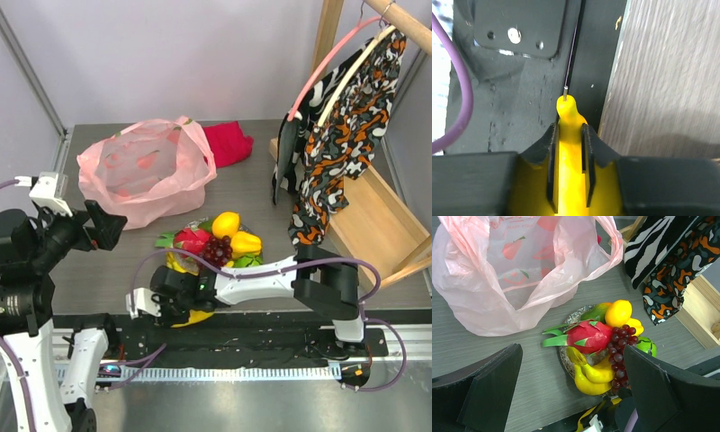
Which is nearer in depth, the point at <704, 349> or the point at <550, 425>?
point at <550, 425>
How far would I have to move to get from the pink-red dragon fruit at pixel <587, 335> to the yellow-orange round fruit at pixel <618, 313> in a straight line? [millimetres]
102
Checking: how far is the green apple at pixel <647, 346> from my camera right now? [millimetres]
476
